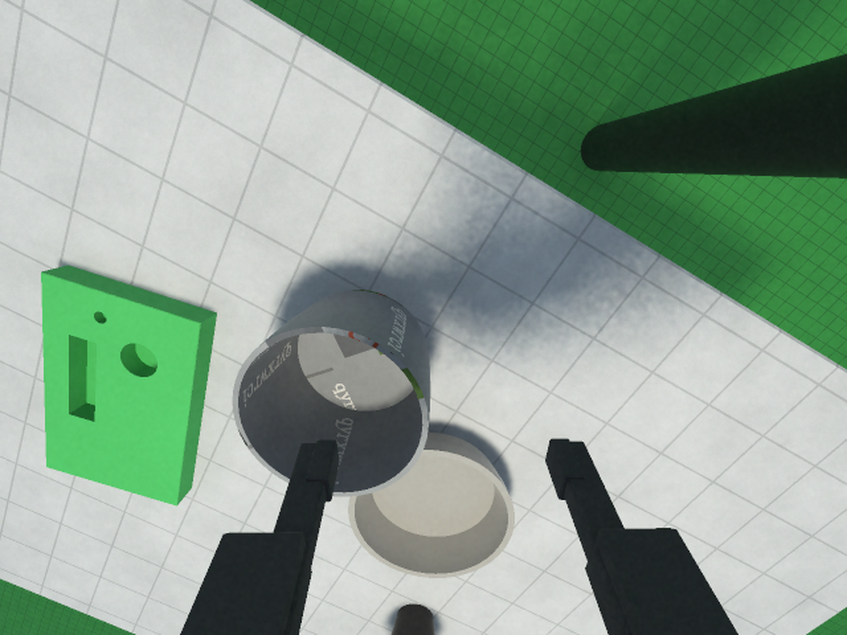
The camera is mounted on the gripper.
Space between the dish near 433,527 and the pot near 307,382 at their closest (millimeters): 16 millimetres
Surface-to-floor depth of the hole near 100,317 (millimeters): 7 millimetres
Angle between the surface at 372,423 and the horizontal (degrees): 84°
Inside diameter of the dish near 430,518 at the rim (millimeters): 110 millimetres
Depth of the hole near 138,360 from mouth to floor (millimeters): 14 millimetres
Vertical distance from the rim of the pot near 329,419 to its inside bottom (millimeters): 74 millimetres
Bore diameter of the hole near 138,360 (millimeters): 26 millimetres
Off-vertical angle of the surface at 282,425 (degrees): 2°
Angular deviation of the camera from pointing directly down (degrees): 21°
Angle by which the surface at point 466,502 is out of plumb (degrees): 90°
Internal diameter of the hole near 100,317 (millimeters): 8 millimetres
